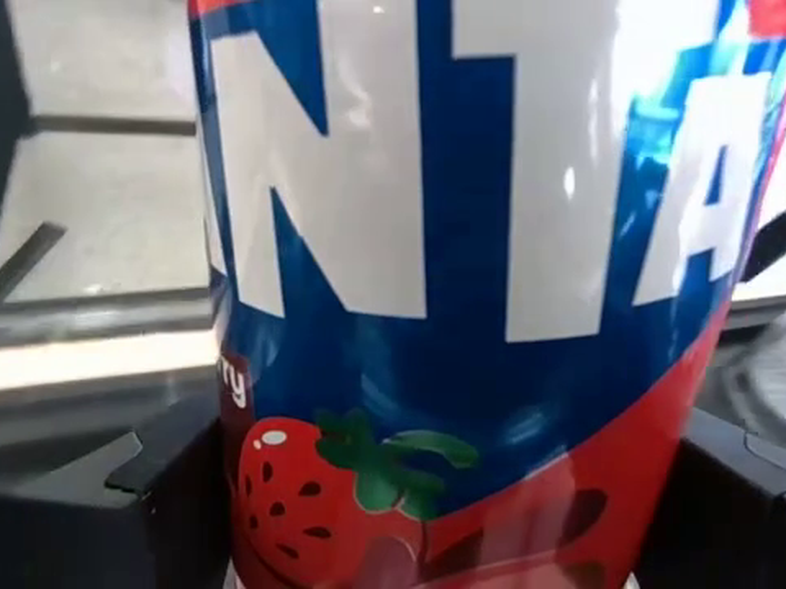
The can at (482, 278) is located 6.2 cm from the end effector's fingertips.
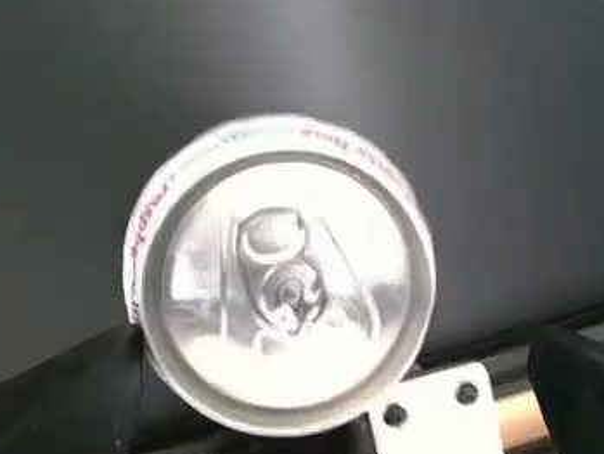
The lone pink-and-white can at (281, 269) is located 2.1 cm from the end effector's fingertips.
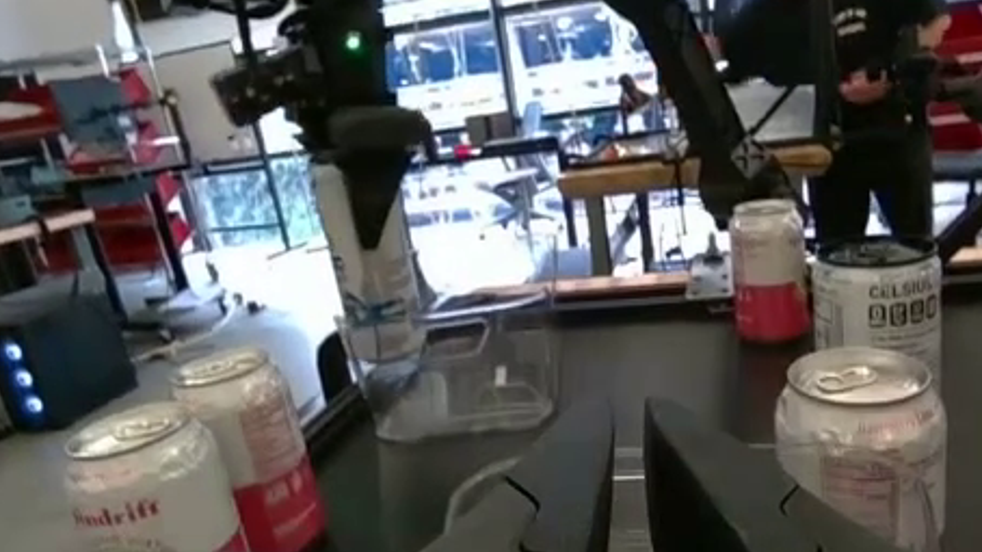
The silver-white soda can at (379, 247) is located 43.0 cm from the end effector's fingertips.
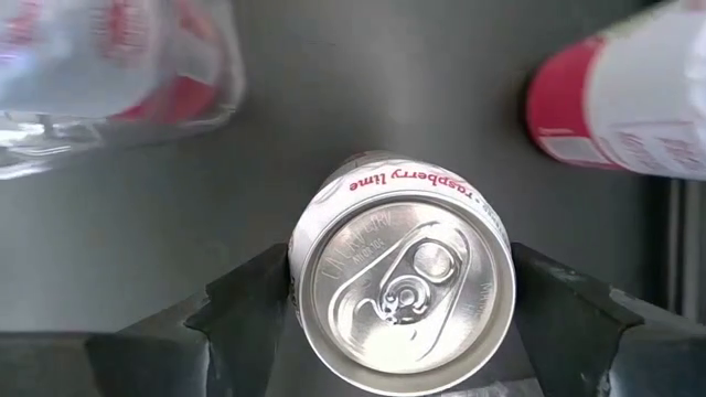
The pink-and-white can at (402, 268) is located 2.1 cm from the end effector's fingertips.
